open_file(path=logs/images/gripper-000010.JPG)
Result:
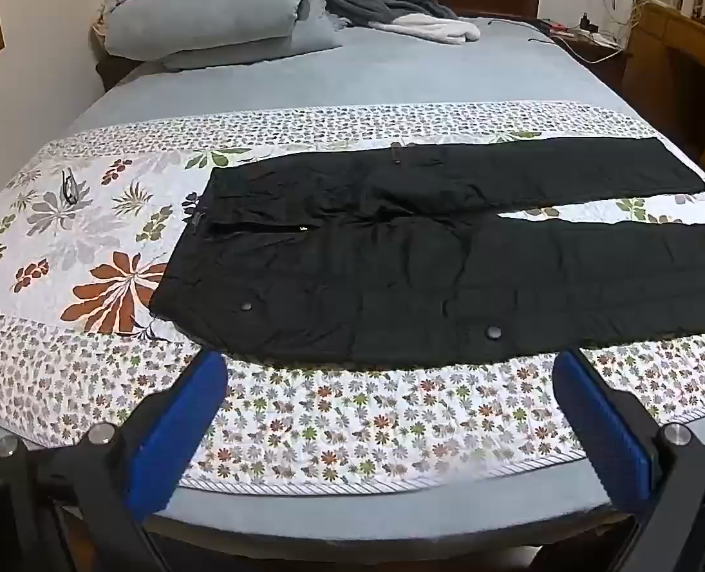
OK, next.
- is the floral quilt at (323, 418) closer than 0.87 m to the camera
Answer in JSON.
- {"result": true}
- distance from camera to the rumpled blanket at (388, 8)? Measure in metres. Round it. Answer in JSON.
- {"result_m": 1.28}
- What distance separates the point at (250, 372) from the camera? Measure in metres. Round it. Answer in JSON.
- {"result_m": 0.40}
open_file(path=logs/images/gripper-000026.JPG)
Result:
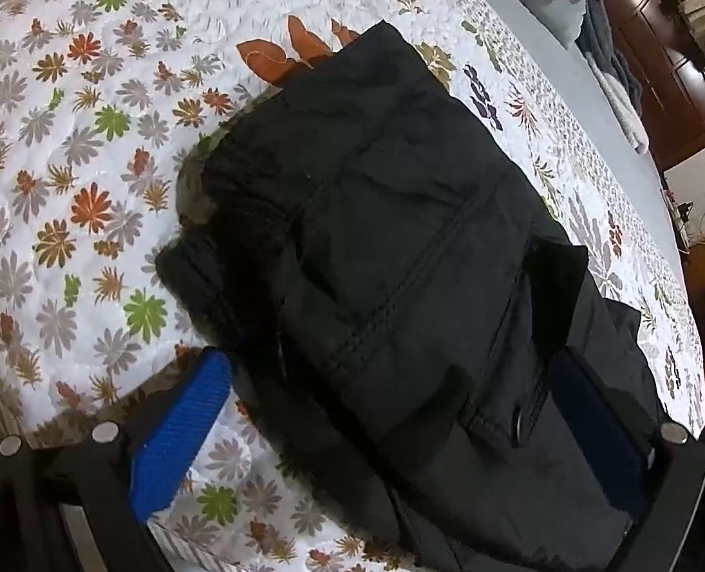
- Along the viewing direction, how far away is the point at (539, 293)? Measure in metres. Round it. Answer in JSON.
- {"result_m": 0.18}
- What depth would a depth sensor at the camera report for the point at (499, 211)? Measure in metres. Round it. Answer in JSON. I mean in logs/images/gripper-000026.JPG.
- {"result_m": 0.18}
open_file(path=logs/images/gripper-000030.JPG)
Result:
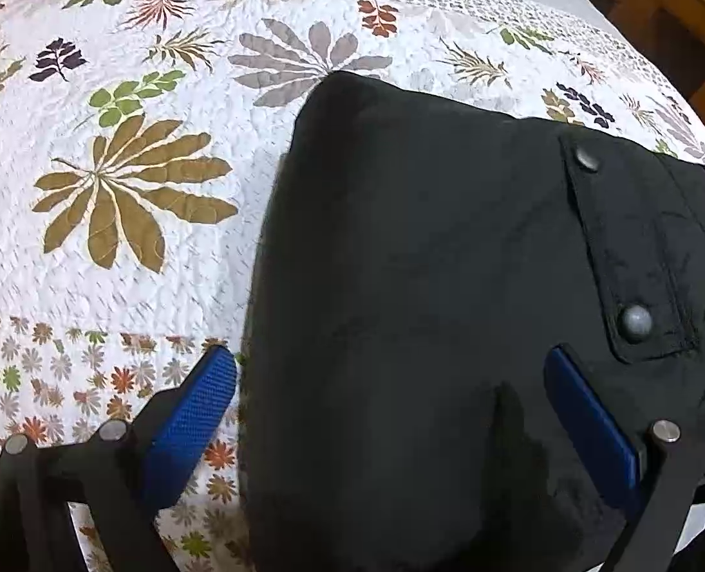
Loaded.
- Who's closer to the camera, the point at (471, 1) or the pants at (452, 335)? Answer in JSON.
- {"result": "pants at (452, 335)"}
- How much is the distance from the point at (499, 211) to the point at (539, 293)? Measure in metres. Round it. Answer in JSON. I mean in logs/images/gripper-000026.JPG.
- {"result_m": 0.05}
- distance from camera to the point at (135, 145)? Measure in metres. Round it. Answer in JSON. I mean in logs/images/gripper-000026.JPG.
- {"result_m": 0.12}
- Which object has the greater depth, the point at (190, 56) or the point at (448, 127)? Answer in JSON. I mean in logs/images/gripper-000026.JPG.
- {"result": "point at (448, 127)"}
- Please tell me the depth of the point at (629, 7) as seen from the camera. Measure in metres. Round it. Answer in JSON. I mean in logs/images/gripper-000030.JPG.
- {"result_m": 1.38}
